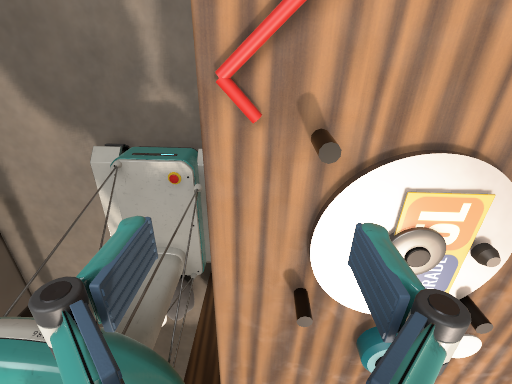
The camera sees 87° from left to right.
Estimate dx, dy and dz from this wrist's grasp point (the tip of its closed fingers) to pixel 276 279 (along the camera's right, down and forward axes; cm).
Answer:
(3.2, 10.6, 26.8)

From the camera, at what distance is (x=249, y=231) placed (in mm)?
364

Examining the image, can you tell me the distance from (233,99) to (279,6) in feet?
0.292

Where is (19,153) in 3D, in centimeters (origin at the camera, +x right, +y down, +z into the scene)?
(-101.3, -16.5, 116.4)

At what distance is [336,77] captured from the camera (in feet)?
0.896

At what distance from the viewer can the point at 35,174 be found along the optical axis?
120.8 cm

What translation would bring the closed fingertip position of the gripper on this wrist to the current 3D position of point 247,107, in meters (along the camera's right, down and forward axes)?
(-0.007, -0.109, 0.142)

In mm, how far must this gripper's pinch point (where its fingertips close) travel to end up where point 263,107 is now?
192

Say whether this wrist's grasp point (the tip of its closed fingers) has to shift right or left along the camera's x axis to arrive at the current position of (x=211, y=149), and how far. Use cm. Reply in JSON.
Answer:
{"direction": "left", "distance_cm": 5.0}

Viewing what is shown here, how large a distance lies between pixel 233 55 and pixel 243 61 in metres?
0.011

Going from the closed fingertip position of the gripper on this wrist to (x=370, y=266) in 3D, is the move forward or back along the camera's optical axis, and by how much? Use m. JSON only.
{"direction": "back", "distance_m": 0.023}

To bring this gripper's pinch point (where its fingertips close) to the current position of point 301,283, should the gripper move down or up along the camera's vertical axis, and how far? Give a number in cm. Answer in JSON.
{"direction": "down", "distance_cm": 11.3}

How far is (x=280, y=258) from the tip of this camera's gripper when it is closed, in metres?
0.261

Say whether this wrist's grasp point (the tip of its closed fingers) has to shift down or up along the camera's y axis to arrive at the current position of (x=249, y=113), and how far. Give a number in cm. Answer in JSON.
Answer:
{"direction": "up", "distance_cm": 10.4}

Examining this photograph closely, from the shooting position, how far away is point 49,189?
1.241 meters

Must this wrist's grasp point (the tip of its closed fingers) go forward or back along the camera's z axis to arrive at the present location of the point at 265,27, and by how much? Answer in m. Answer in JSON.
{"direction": "forward", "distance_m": 0.108}

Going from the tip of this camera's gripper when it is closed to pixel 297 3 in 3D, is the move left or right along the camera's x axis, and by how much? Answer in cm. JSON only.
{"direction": "right", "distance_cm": 3.7}

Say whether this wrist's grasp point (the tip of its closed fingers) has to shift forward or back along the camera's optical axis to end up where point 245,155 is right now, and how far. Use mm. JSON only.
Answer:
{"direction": "forward", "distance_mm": 180}

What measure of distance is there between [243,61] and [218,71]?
1.02 inches

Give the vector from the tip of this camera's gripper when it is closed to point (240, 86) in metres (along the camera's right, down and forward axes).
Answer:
(-0.014, -0.132, 0.146)
